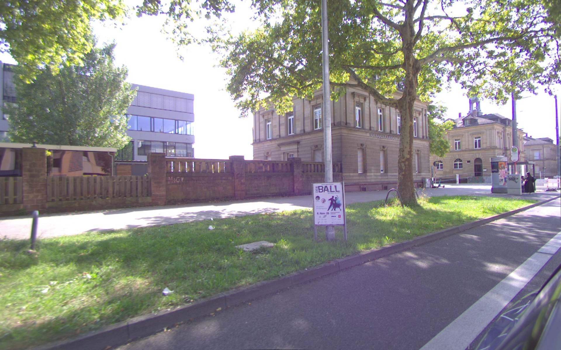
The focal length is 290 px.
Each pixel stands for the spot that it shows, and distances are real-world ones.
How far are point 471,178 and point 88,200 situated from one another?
193ft

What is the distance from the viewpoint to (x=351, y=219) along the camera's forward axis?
348 inches

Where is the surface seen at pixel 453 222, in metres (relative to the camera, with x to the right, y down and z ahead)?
(4.94, 1.37, 8.09)

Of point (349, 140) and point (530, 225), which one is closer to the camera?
point (530, 225)

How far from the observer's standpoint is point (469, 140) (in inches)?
2131

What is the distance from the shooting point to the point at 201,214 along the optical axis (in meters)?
10.6

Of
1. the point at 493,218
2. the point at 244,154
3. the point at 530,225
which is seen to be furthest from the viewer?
the point at 244,154

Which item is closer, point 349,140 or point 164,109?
point 349,140

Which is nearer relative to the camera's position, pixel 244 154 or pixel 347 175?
pixel 244 154

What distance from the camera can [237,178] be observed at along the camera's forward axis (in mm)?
17183

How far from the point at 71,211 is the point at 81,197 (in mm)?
843

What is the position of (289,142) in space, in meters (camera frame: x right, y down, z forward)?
(1.24, -2.70, 28.02)

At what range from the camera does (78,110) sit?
20.2 m

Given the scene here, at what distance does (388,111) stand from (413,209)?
1936cm

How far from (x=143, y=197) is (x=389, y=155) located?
2229 centimetres

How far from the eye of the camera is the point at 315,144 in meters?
25.5

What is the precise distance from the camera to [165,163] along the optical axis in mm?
15005

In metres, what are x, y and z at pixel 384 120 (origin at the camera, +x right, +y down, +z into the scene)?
(10.37, -4.76, 27.91)

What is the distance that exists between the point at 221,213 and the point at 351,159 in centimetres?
1578

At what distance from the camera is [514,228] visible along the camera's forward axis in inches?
304

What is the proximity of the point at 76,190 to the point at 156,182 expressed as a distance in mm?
3256

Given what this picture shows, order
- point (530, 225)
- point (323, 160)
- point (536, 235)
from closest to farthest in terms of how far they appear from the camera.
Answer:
point (536, 235), point (530, 225), point (323, 160)

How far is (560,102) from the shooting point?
44.9 m
